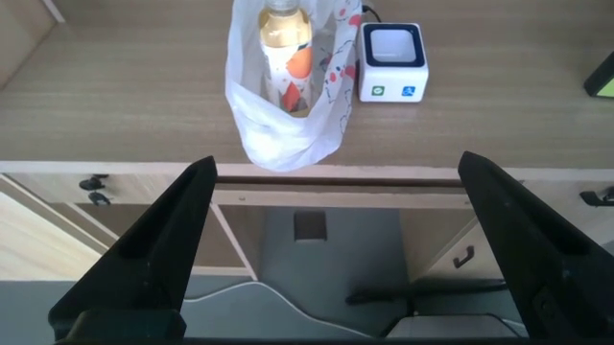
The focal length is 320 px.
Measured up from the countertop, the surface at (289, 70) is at 3.6 in.
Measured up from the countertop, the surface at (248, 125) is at 3.2 in.
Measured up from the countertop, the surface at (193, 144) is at 0.0 in.
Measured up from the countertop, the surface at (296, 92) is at 2.2 in.
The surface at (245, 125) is 3.1 in above the countertop.
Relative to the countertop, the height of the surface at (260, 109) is 4.3 in.
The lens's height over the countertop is 13.6 in.
